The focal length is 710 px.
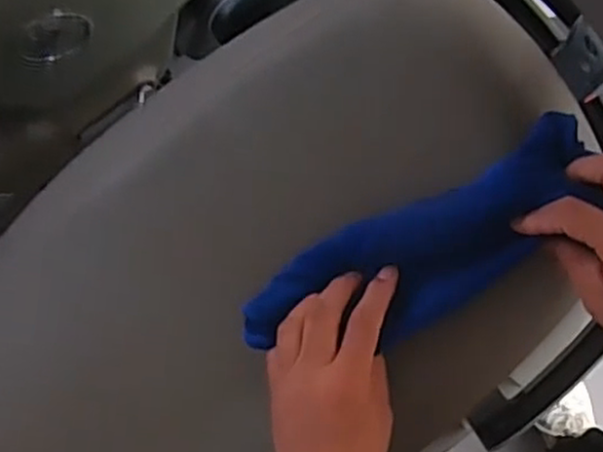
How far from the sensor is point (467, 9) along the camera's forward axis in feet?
1.55

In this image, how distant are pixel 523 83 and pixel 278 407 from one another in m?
0.27

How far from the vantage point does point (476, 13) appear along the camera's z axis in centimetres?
47.3

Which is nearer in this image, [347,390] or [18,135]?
[347,390]

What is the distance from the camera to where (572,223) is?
377 mm

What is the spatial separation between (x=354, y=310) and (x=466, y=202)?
3.76 inches

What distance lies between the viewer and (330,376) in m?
0.41

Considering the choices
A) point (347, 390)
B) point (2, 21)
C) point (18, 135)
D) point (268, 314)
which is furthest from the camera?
point (18, 135)

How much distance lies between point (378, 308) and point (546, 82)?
0.19 m

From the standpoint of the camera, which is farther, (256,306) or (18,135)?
(18,135)

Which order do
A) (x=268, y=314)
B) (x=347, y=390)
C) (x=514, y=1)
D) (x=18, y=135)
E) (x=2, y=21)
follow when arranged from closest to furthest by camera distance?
(x=347, y=390) → (x=268, y=314) → (x=514, y=1) → (x=2, y=21) → (x=18, y=135)

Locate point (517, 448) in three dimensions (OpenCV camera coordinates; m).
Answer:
(0.360, 0.372, 1.138)

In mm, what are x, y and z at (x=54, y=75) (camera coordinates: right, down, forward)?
(-278, -173, 895)

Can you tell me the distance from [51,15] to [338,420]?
62.1 cm

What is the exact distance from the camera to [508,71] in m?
0.47

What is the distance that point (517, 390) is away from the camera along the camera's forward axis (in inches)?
21.02

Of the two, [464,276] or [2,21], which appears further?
[2,21]

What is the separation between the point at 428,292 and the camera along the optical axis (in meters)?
0.44

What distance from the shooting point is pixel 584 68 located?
504mm

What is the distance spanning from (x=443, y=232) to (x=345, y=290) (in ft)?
0.23

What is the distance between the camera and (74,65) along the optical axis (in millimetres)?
902

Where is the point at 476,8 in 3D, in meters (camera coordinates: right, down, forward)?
(0.118, -0.146, 0.472)

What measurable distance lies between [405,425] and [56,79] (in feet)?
1.99
